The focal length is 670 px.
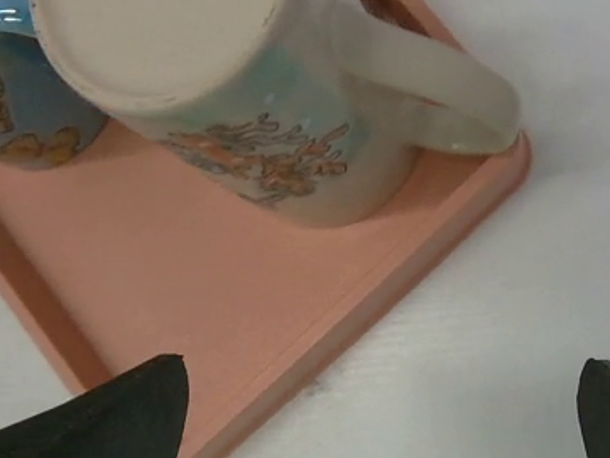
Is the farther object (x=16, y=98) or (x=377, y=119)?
(x=16, y=98)

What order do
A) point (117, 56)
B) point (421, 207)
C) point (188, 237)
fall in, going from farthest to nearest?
point (188, 237), point (421, 207), point (117, 56)

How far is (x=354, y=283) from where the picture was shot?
296 millimetres

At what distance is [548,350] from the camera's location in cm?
27.9

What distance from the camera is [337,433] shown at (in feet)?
0.99

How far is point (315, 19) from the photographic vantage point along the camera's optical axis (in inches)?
7.12

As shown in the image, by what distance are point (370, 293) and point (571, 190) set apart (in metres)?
0.10

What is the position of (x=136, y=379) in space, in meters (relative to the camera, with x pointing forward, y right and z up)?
(0.129, -0.032, -0.029)

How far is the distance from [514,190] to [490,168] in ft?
0.12

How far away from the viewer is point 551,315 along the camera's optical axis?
28.1 cm

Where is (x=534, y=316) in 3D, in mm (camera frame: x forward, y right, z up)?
(283, 102, -39)

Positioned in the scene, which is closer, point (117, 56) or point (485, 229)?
point (117, 56)

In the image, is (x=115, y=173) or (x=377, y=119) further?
(x=115, y=173)

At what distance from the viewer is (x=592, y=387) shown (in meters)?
0.13

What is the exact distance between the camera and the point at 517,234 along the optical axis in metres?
0.29

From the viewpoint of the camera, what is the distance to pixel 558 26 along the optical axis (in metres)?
0.30

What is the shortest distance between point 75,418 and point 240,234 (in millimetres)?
210

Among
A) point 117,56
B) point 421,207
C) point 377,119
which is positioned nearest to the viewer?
point 117,56

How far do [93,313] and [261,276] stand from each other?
8.6 cm

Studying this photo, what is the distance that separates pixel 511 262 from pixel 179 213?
0.16 m

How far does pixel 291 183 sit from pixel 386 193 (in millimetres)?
63

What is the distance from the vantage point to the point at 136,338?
0.32m

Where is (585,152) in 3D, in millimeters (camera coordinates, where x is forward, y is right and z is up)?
(287, 125, 34)
